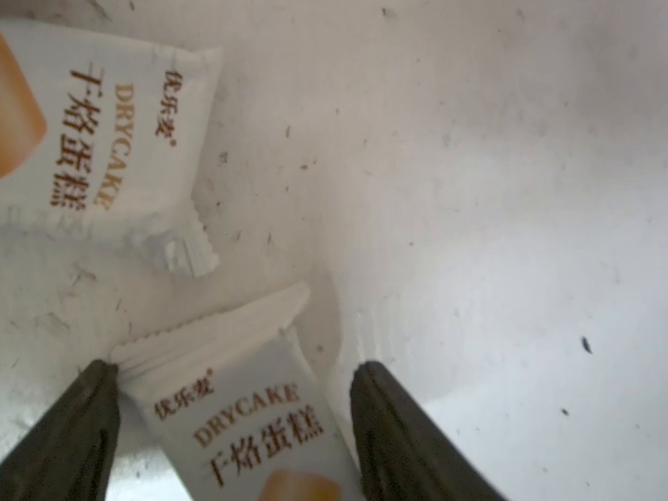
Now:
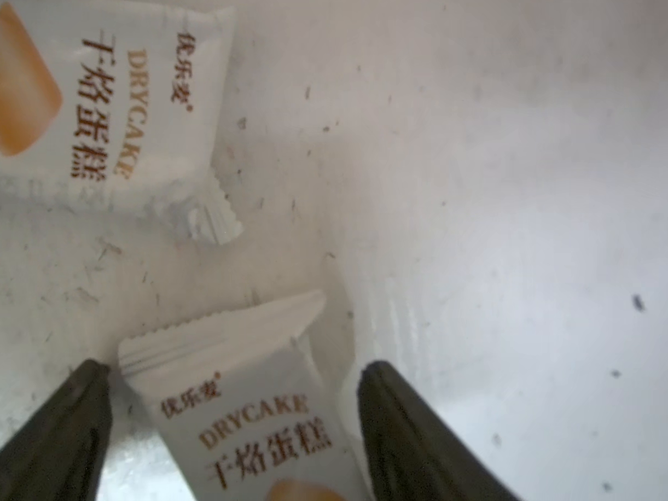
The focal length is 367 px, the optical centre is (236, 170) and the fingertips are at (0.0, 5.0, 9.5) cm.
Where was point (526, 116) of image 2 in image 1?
[489, 165]
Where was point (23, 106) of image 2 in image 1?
[6, 133]
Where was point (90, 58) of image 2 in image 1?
[77, 89]
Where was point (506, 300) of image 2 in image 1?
[466, 338]
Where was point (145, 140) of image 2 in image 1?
[128, 171]
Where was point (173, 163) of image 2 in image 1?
[154, 196]
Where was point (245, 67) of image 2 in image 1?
[229, 103]
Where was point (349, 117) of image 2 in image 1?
[326, 157]
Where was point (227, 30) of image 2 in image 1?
[214, 70]
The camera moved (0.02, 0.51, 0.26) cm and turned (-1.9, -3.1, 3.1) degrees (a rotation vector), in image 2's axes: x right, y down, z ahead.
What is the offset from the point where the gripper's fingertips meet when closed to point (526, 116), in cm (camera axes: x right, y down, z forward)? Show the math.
Match in image 1: (489, 165)
Lens distortion: small, but non-square pixels can throw off triangulation
Depth by eye ~ 10.6 cm
Right of the camera = (x - centre x) * depth / focal length = (526 - 236) * 10.6 / 367 = 8.4 cm
Down from the camera = (y - centre y) * depth / focal length = (116 - 170) * 10.6 / 367 = -1.6 cm
From the fingertips = (right, down, depth) - fingertips = (8.4, -1.6, 10.6) - (0.0, 5.0, 9.5) = (8.4, -6.6, 1.1) cm
Between the fingers? no
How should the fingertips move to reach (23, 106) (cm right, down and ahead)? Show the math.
Match in image 1: (6, 133)
Lens distortion: small
With the camera's turn undone = (6, 133) rotated by (1.9, 3.1, -3.1) degrees = (30, 134)
Shift in y = 134 - 106 = 28 px
Pixels from centre = 134 - 170 = -36 px
Depth = (focal length * move down - pixels from centre * move ahead) / shift = (367 * 0.51 - (-36) * 0.26) / 28 = (187.17 - (-9.36)) / 28 = 196.53 / 28 = 7.0 cm
Right of the camera = (x - centre x) * depth / focal length = (23 - 236) * 7.0 / 367 = -4.1 cm
Down from the camera = (y - centre y) * depth / focal length = (106 - 170) * 7.0 / 367 = -1.2 cm
From the fingertips = (right, down, depth) - fingertips = (-4.1, -1.2, 7.0) - (0.0, 5.0, 9.5) = (-4.1, -6.2, -2.5) cm
Between the fingers? no
